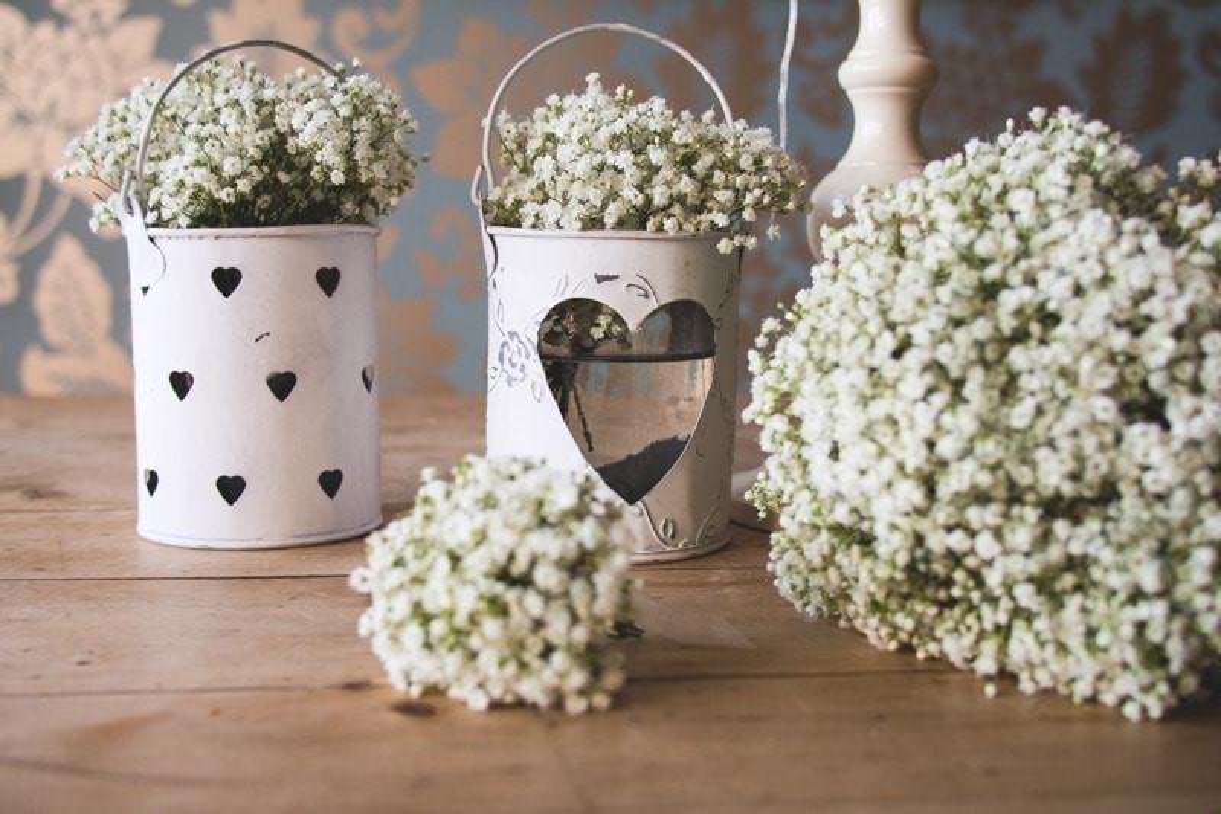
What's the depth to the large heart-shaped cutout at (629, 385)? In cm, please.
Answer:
The camera depth at the large heart-shaped cutout at (629, 385) is 64.3 centimeters.
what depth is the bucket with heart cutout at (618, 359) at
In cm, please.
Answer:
Measured from the camera, the bucket with heart cutout at (618, 359) is 64.1 centimeters away.
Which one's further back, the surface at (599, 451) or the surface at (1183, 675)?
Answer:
Depth comparison of the surface at (599, 451) and the surface at (1183, 675): the farther is the surface at (599, 451).
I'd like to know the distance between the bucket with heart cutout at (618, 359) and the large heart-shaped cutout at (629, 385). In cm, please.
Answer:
The actual distance between the bucket with heart cutout at (618, 359) and the large heart-shaped cutout at (629, 385) is close to 0.9 centimeters.
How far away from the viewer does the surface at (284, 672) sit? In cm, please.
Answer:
In camera coordinates, the surface at (284, 672) has a depth of 54.0 centimeters.
